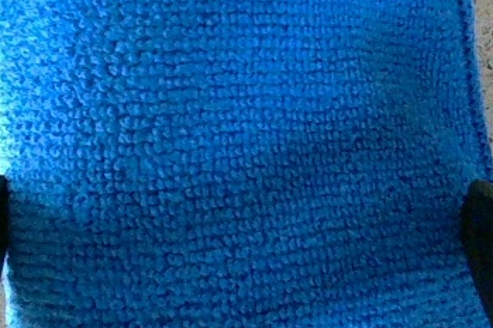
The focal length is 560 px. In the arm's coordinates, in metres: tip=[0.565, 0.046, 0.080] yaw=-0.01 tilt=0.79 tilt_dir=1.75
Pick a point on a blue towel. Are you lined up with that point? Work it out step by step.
Blue towel: at (238, 113)
Going straight down, the gripper lands at: (229, 201)
Offset right in the picture ~ 0.003 m
Offset up in the picture ~ 0.014 m
Picture right, in the arm's axes = (cos(yaw), sin(yaw)) = (cos(-0.01), sin(-0.01)) = (1.000, -0.010)
Picture up, in the arm's axes = (-sin(yaw), cos(yaw)) = (0.010, 1.000)
Move = offset right * picture right + offset up * picture up = 0.003 * (1.000, -0.010) + 0.014 * (0.010, 1.000) = (0.003, 0.014) m
Goal = tip + move = (0.565, 0.046) + (0.003, 0.014) = (0.568, 0.060) m
Length of the move = sqrt(0.003**2 + 0.014**2) = 0.014 m
Lined up (within 0.02 m)? 0.014 < 0.02, so yes
